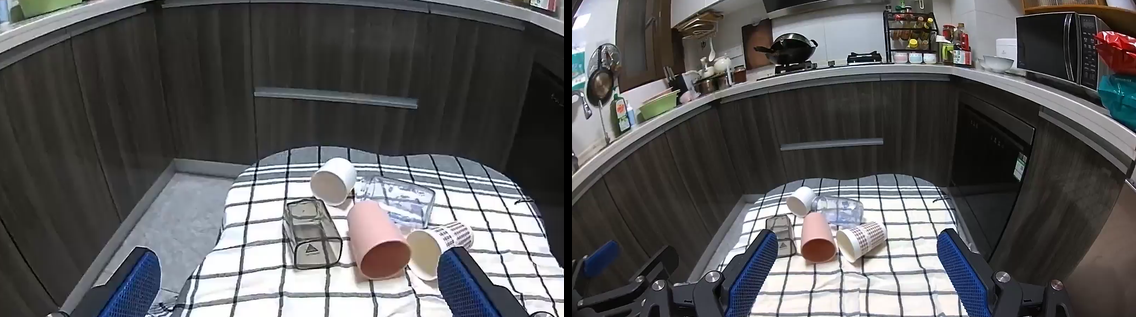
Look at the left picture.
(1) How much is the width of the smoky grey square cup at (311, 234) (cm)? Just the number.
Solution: 7.5
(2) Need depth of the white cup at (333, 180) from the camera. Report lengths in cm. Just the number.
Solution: 56.0
